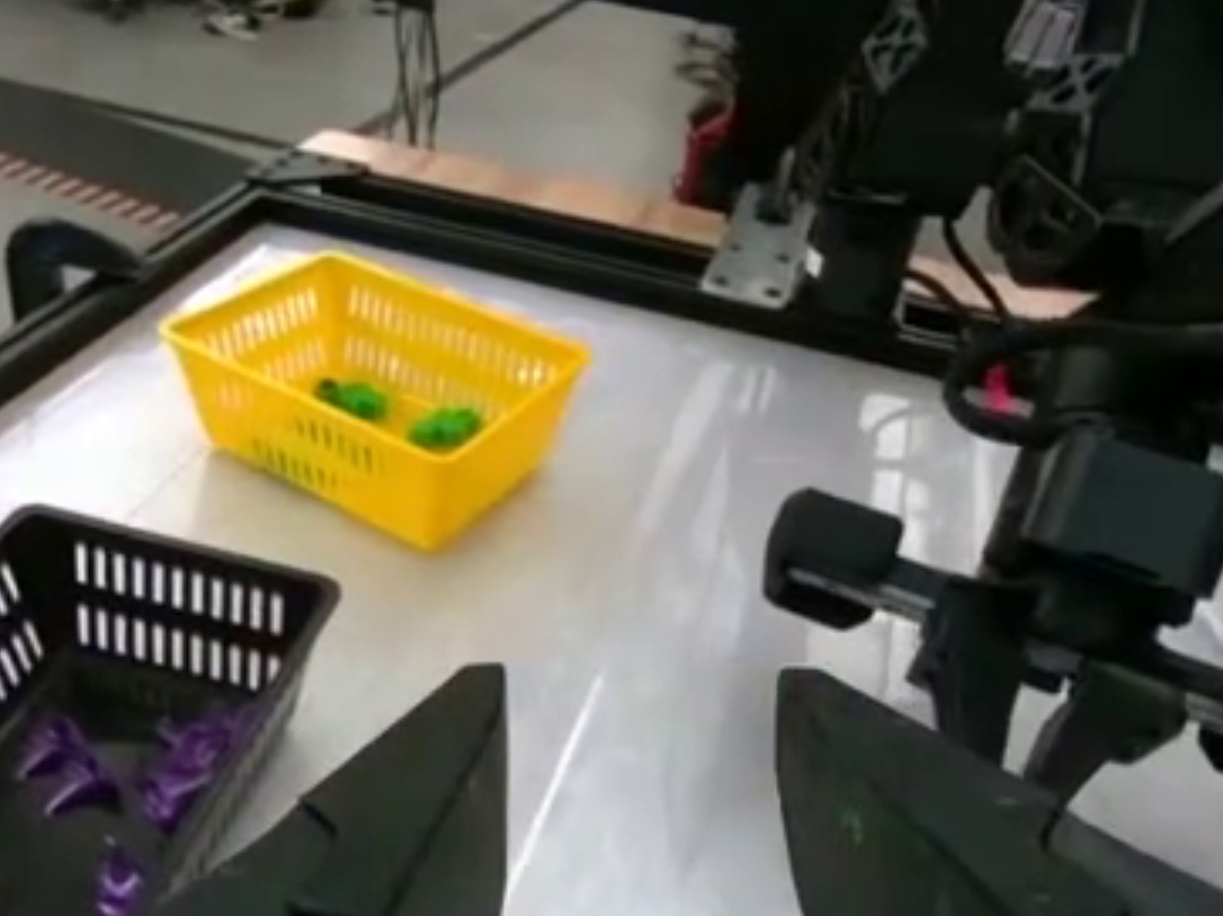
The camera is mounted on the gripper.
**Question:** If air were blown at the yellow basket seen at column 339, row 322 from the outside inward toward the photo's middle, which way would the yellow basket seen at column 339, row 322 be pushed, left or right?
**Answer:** right

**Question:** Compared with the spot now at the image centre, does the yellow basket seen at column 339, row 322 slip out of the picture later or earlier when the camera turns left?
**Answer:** later

